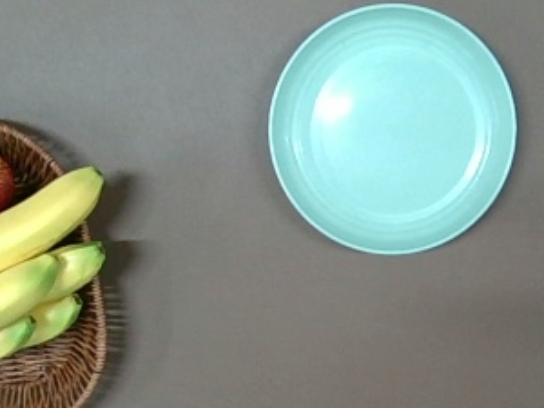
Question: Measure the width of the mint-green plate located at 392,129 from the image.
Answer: 20.1 centimeters.

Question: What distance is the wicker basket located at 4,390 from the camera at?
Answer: 62.6 centimeters.

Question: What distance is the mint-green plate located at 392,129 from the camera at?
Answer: 58.0 centimeters.

